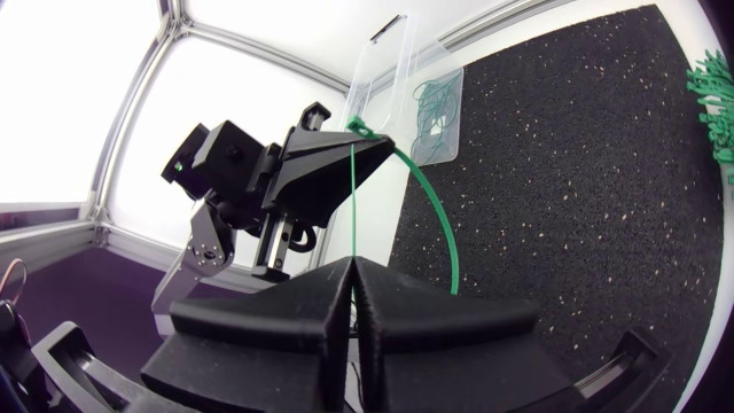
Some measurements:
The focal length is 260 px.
**Question:** Which is the more distant of the spot at pixel (307, 113) and the spot at pixel (290, 41)?
a. the spot at pixel (307, 113)
b. the spot at pixel (290, 41)
**Answer:** b. the spot at pixel (290, 41)

**Question:** The spot at pixel (510, 177) is how far from the camera?
a. 0.342 m
b. 0.186 m
**Answer:** a. 0.342 m

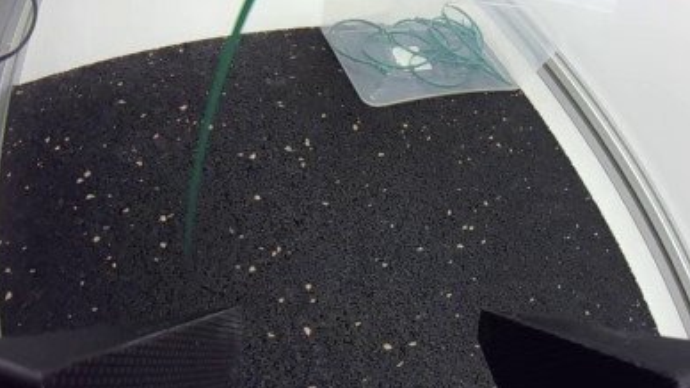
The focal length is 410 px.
**Question:** Which is the more distant of the spot at pixel (569, 0) and the spot at pixel (466, 164)?
a. the spot at pixel (466, 164)
b. the spot at pixel (569, 0)
**Answer:** a. the spot at pixel (466, 164)

**Question:** The spot at pixel (509, 278) is how far from the camera?
a. 0.328 m
b. 0.647 m
**Answer:** a. 0.328 m

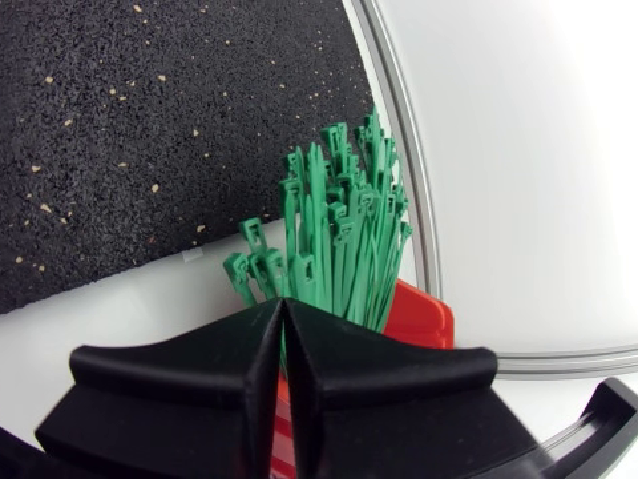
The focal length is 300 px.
**Question:** Which is the more distant of the spot at pixel (493, 160) and the spot at pixel (254, 347)?
a. the spot at pixel (254, 347)
b. the spot at pixel (493, 160)
**Answer:** b. the spot at pixel (493, 160)

**Question:** The spot at pixel (431, 141) is how far from the camera?
a. 0.224 m
b. 2.253 m
c. 0.484 m
d. 1.044 m
**Answer:** c. 0.484 m

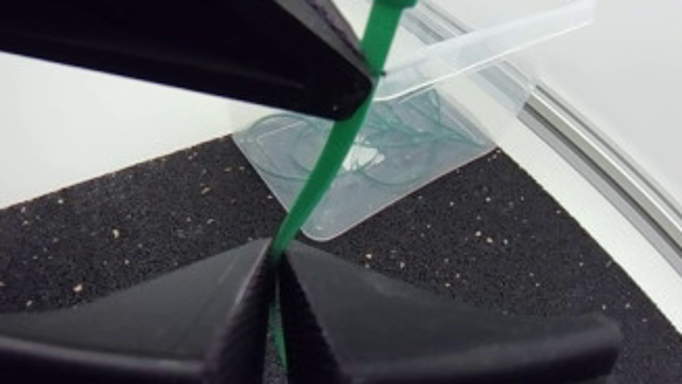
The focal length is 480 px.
**Question:** Which is the more distant of the spot at pixel (553, 49) and the spot at pixel (270, 97)?
a. the spot at pixel (553, 49)
b. the spot at pixel (270, 97)
**Answer:** a. the spot at pixel (553, 49)

**Question:** The spot at pixel (169, 94) is how far from the camera?
a. 0.234 m
b. 0.447 m
c. 0.123 m
**Answer:** b. 0.447 m

